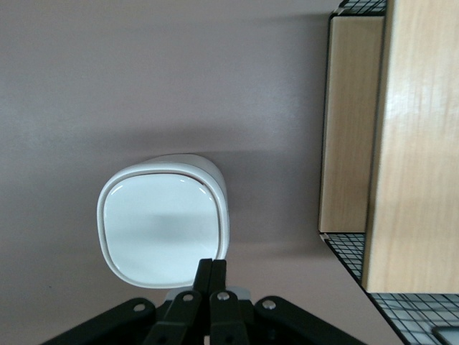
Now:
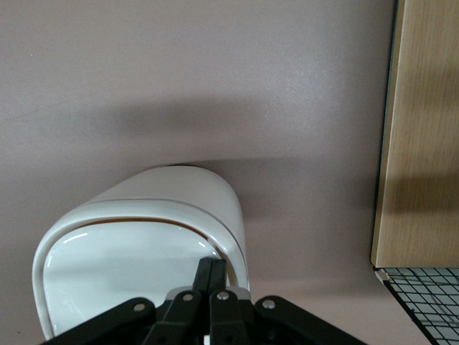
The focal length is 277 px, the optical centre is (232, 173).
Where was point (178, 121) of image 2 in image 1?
[184, 124]
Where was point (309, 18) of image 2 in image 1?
[273, 60]
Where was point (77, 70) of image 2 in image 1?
[115, 87]
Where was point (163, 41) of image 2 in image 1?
[175, 70]
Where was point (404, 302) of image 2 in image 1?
[334, 249]
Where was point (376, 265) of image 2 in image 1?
[321, 230]
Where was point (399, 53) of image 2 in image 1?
[330, 84]
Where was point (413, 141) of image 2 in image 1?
[341, 142]
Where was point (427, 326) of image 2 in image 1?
[344, 259]
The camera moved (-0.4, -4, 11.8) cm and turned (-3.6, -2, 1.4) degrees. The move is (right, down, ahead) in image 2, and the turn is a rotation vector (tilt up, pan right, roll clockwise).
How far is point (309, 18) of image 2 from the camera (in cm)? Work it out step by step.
Match in image 1: (273, 60)
Lens distortion: small
Corrected for the turn = (273, 60) rotated by (3.6, 2, -1.4) degrees = (281, 37)
Disparity in x = 281 - 309 = -28 px
Pixels from centre = 281 - 232 = 49 px
Depth = (focal length · move right - pixels from centre · move ahead) / disparity = (277 · (-0.4) - 49 · 11.8) / (-28) = (-110.8 - 578.2) / (-28) = -689 / (-28) = 24.6 cm
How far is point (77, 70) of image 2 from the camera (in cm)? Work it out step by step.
Match in image 1: (115, 87)
Lens distortion: small
Corrected for the turn = (115, 87) rotated by (3.6, 2, -1.4) degrees = (122, 72)
Disparity in x = 122 - 77 = 45 px
Pixels from centre = 122 - 232 = -110 px
Depth = (focal length · move right - pixels from centre · move ahead) / disparity = (277 · (-0.4) - (-110) · 11.8) / 45 = (-110.8 - (-1298)) / 45 = 1187.2 / 45 = 26.4 cm
